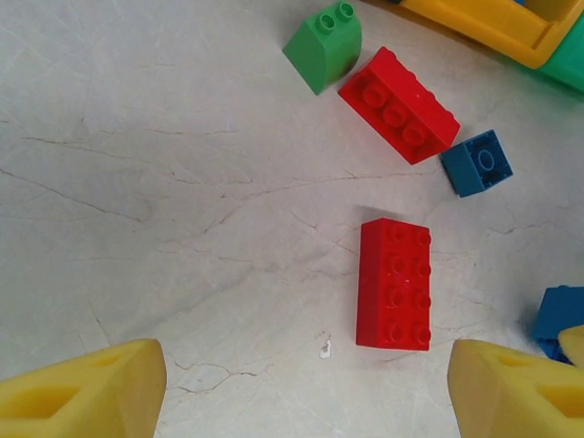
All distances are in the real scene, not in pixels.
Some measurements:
the point at (151, 26) / the point at (231, 122) distance: 5.9 cm
the point at (231, 122) depth from viewpoint: 20.5 cm
the point at (477, 234) range from camera: 26.1 cm
